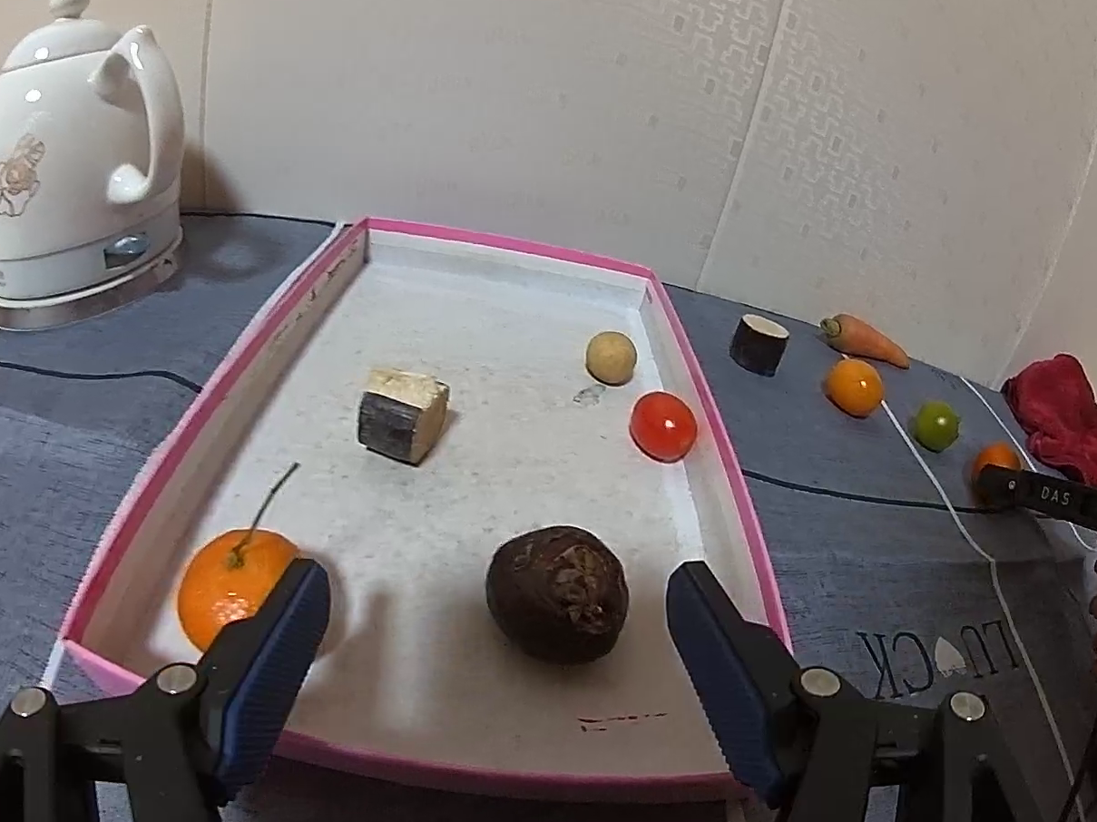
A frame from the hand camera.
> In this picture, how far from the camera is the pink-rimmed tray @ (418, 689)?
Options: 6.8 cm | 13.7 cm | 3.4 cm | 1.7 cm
13.7 cm
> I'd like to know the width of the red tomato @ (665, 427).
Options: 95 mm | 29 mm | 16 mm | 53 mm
29 mm
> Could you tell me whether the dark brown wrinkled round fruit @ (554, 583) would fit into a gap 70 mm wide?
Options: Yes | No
Yes
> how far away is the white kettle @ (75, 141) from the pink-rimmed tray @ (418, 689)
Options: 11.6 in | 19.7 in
11.6 in
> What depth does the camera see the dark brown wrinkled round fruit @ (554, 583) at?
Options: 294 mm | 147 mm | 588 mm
147 mm
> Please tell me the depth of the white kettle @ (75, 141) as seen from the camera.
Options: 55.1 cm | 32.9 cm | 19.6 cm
19.6 cm
